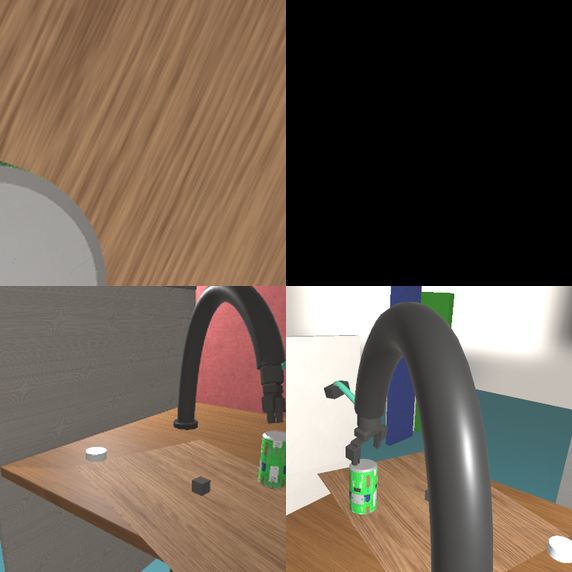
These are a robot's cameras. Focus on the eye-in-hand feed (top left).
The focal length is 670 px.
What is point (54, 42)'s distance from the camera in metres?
0.292

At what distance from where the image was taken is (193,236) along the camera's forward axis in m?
0.323

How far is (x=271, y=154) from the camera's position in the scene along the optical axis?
1.105ft

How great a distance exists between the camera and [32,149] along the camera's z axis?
0.290 m

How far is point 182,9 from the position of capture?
0.315 m
